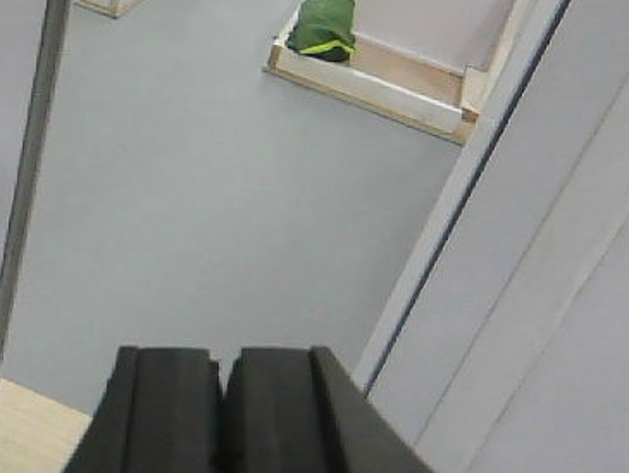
camera depth of point (607, 37) - 341 mm
lens-to-point (238, 130) distance - 2289 mm
depth to point (221, 95) - 2423 mm
estimated depth of point (442, 377) - 440 mm
point (516, 466) observed depth - 472 mm
point (298, 66) z-depth - 2635 mm
point (595, 456) camera distance - 459 mm
range point (516, 466) to point (298, 66) - 2263 mm
